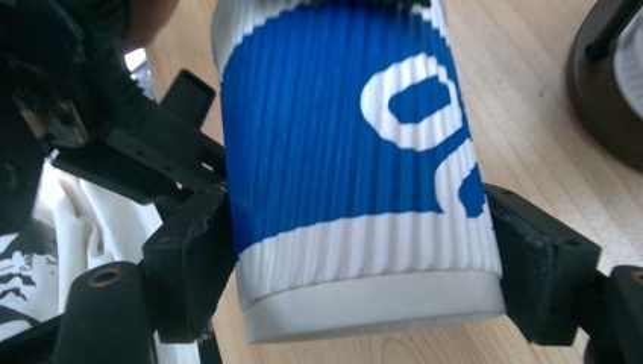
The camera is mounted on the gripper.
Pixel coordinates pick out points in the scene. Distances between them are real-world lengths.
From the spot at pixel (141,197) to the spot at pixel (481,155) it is six inches.
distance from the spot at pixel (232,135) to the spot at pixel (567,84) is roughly six inches
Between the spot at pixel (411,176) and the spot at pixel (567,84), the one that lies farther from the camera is the spot at pixel (567,84).
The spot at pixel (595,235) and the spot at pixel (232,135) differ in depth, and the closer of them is the spot at pixel (232,135).
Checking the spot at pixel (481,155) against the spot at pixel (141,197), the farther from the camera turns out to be the spot at pixel (481,155).
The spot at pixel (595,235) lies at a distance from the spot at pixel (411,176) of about five inches.
